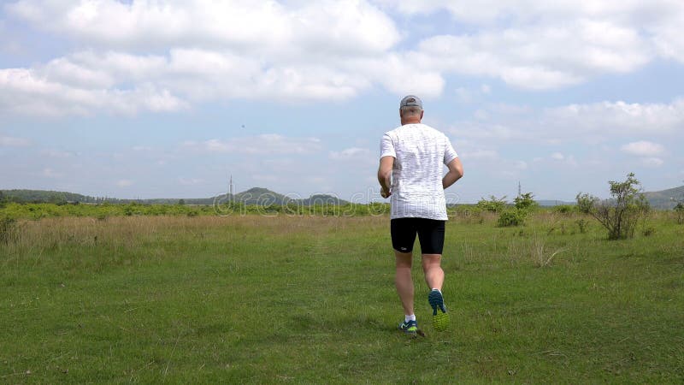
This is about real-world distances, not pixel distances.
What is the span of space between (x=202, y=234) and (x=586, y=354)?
14.5 metres

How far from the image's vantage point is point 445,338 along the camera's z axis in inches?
189

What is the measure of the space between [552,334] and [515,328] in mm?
381

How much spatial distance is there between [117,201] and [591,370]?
6721cm

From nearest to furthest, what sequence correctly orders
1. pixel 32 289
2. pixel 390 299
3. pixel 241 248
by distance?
1. pixel 390 299
2. pixel 32 289
3. pixel 241 248

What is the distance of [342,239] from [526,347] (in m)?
12.3

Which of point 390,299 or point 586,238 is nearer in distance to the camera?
point 390,299

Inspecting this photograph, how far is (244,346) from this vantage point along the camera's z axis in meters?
4.89

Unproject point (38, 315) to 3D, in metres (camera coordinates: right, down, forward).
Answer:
(-3.53, 1.43, 6.64)

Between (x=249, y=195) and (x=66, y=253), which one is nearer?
(x=66, y=253)

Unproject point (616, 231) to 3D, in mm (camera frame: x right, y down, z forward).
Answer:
(5911, 836, 12258)

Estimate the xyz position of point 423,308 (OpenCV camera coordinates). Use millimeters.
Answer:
(900, 1277, 6281)

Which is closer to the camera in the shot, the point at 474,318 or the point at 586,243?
the point at 474,318

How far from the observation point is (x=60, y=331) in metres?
5.79

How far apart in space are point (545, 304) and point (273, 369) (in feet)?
10.7

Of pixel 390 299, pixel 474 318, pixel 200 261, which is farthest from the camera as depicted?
pixel 200 261

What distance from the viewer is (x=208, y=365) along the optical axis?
4.34 m

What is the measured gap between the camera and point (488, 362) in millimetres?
4129

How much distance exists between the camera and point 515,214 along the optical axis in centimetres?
1923

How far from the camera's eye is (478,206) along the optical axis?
2750 cm

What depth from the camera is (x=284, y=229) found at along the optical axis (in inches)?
806

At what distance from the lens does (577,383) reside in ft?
11.9

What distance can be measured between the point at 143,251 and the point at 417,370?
9.99 metres
